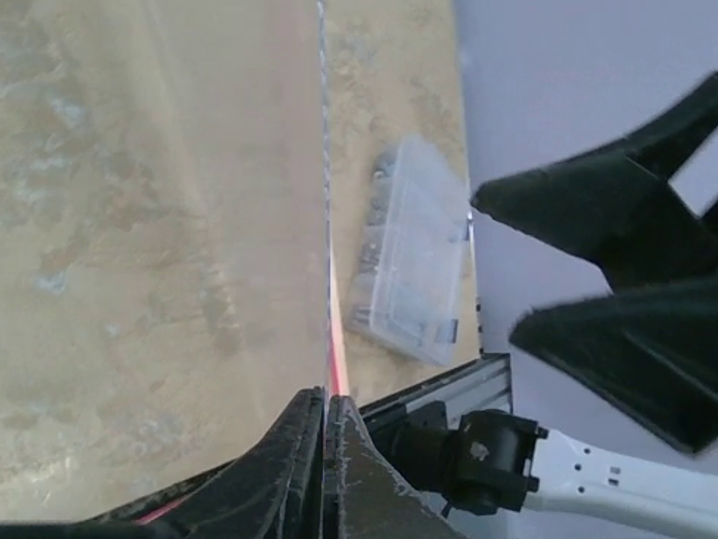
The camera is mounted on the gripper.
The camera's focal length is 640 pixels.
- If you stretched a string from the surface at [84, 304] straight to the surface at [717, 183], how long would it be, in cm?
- 67.1 centimeters
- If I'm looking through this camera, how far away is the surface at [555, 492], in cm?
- 51.5 centimeters
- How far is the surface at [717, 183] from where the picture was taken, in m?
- 0.714 meters
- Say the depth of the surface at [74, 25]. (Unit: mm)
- 382 millimeters
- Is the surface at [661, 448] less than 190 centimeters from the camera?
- yes
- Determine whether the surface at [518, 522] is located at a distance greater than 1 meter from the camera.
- no
